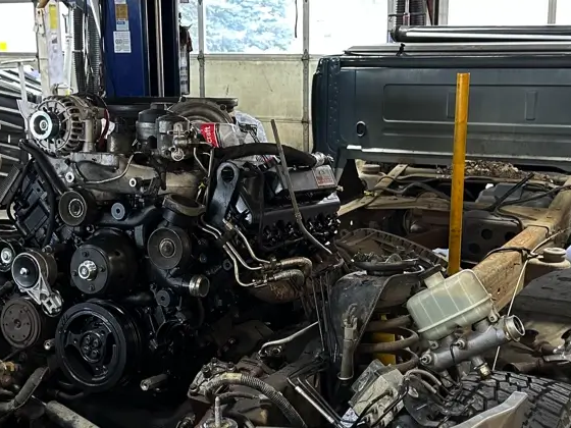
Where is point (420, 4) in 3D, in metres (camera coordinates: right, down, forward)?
(1.15, -1.79, 7.75)

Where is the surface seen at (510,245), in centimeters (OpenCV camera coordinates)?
(105, 15, 425)

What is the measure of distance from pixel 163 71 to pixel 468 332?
2718 millimetres

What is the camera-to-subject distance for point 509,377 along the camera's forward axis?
2782 mm

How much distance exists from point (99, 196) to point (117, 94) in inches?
77.7

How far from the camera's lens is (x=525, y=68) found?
482 cm

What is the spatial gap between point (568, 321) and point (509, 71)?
1.58 meters

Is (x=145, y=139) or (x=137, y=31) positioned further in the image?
(x=137, y=31)

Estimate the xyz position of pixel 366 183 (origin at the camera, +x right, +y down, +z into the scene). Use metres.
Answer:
(0.51, -0.19, 5.64)

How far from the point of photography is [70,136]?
3130mm

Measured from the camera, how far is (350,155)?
5.39 m

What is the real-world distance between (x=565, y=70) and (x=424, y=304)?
222 centimetres

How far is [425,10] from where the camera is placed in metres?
7.72

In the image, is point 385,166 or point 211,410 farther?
point 385,166

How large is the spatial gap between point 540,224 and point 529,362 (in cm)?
79

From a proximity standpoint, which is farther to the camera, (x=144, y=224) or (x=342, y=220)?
(x=342, y=220)

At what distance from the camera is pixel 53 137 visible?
3124 mm

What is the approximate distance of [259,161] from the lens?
3154 mm

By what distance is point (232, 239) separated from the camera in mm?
3040

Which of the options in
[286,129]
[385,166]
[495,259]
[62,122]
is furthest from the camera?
[286,129]

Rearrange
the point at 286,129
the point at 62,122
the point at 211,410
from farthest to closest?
1. the point at 286,129
2. the point at 62,122
3. the point at 211,410

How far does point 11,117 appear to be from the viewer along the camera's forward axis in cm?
835

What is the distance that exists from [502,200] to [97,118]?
8.92ft
